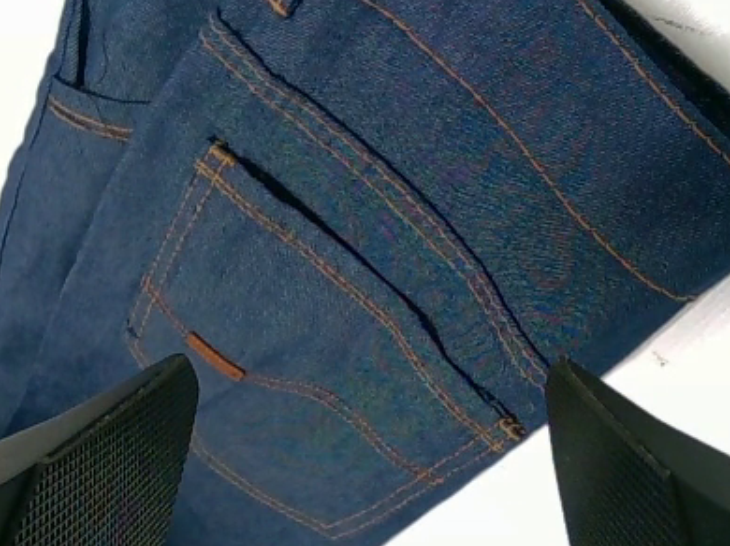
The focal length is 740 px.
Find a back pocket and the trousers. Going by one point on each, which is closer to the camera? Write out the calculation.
Back pocket: at (337, 414), depth ≈ 29.5 cm
Trousers: at (354, 152), depth ≈ 23.2 cm
Comparison: 23.2 < 29.5
Closer to the camera: trousers
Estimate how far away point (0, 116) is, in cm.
33.2
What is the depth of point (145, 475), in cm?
12.0
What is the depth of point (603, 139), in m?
0.192
